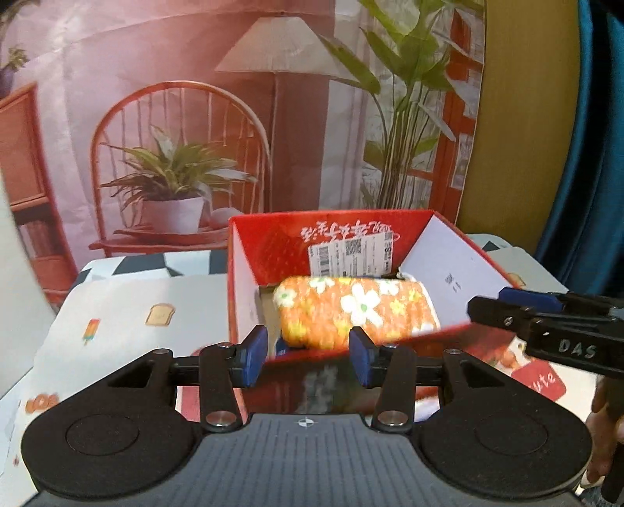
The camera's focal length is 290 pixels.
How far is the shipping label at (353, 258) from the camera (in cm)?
45.2
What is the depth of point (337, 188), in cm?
64.8
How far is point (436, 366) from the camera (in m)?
0.088
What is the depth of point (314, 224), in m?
0.392
